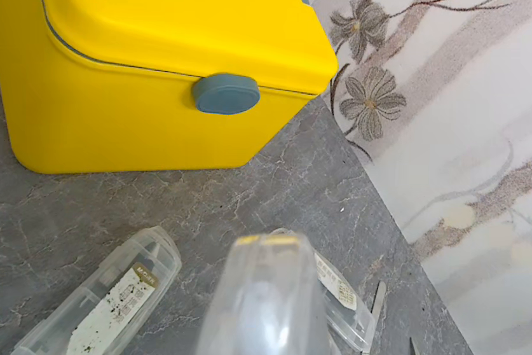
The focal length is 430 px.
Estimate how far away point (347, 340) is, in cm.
41.5
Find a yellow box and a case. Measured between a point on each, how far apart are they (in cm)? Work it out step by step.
Yellow box: at (164, 51), depth ≈ 24.1 cm
Case: at (67, 350), depth ≈ 24.6 cm
Gap across the image ≈ 17.1 cm
Depth gap = 24.6 - 24.1 = 0.5 cm
Straight-line distance = √(gap across the image² + depth gap²) = √(17.1² + 0.5²) = 17.1 cm
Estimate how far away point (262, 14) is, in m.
0.304
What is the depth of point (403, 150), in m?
0.623
